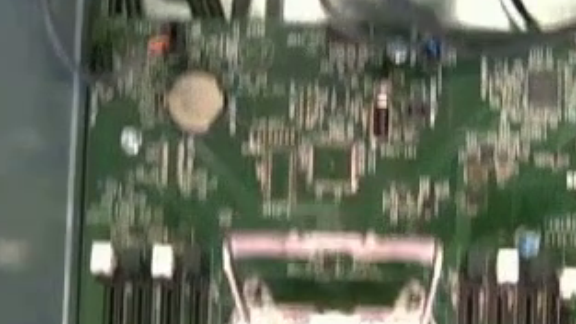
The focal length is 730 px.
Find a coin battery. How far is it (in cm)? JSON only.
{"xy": [194, 100], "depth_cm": 25.7}
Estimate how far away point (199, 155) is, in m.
0.262
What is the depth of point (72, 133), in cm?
25.5
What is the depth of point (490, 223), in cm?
25.9
